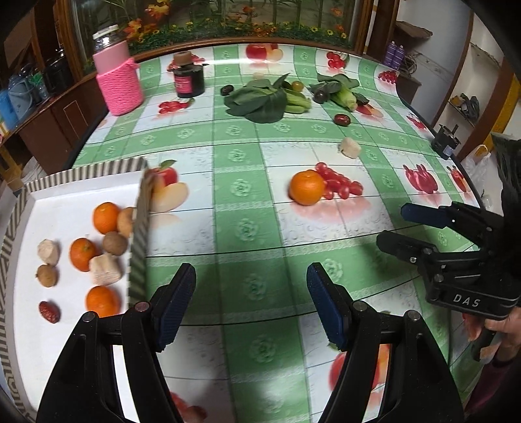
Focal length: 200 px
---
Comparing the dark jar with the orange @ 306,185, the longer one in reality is the dark jar.
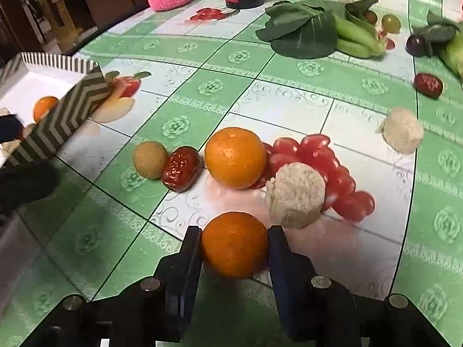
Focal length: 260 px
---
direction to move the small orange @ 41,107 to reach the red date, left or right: right
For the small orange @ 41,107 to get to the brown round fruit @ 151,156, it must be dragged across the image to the right.
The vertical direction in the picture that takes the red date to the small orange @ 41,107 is up.
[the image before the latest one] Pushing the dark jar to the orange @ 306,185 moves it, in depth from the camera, closer
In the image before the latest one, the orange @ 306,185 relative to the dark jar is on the right.
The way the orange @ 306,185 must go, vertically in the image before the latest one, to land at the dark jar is up.
